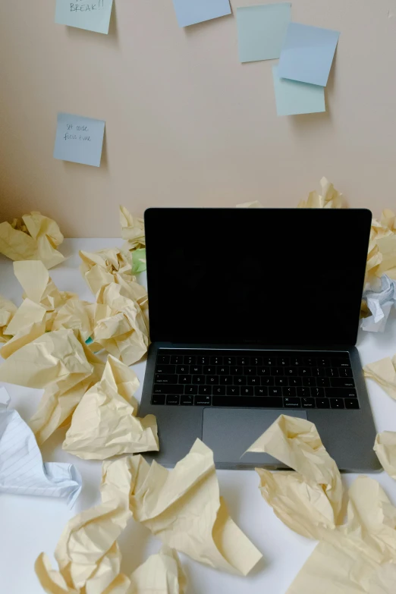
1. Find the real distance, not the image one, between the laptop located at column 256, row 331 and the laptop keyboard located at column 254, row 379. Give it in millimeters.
81
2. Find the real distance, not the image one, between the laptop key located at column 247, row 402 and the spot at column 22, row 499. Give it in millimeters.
306
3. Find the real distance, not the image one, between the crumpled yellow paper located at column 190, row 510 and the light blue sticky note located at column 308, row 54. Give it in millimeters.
670
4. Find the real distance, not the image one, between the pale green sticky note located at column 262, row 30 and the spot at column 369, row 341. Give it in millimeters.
473
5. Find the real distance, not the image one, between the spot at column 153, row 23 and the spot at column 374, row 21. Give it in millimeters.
316
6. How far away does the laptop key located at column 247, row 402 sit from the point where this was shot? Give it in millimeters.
1027
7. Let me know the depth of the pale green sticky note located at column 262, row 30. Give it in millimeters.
1139
